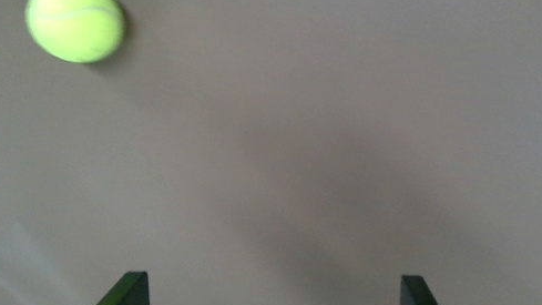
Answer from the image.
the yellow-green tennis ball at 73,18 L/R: left
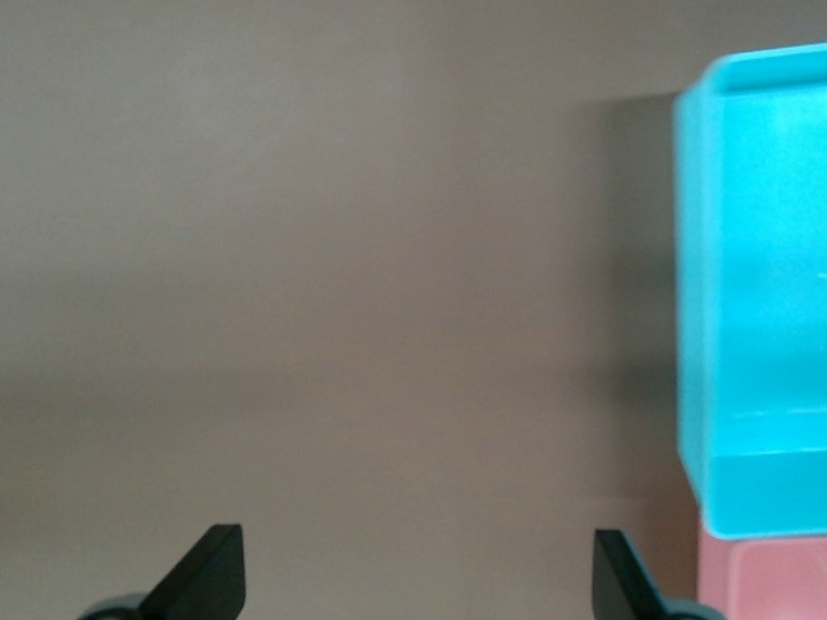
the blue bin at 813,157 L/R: right
